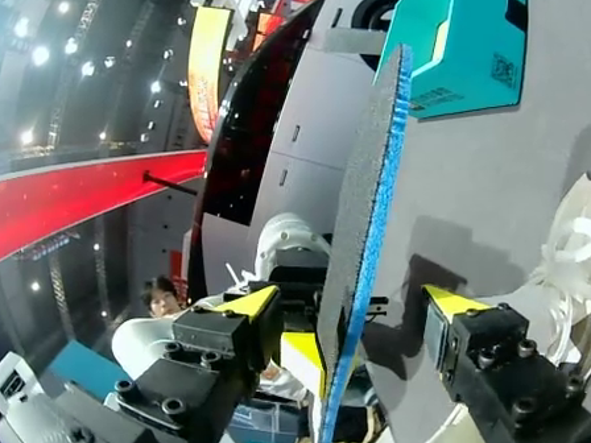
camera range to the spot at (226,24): 202.5 in
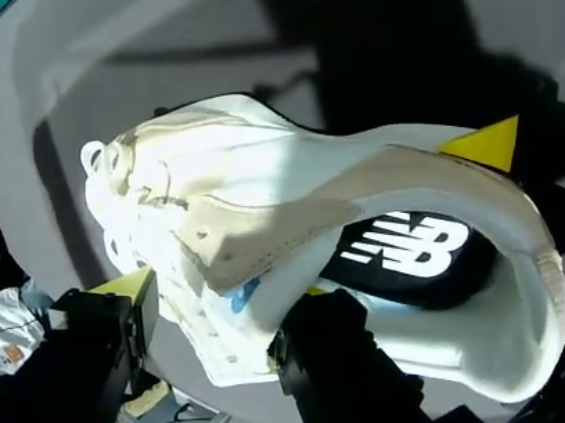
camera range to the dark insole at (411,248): 5.1 in
